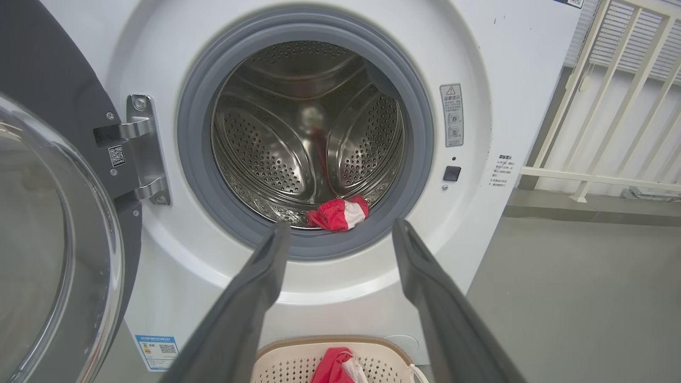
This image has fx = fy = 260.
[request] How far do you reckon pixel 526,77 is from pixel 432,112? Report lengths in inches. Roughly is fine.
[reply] 5 in
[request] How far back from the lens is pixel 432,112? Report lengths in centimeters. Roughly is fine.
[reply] 34 cm
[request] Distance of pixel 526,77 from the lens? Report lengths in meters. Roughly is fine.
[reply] 0.31 m
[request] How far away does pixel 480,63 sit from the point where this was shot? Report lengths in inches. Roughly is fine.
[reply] 12 in
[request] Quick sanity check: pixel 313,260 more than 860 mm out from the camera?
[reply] No
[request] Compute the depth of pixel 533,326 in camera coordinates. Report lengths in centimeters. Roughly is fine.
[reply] 74 cm
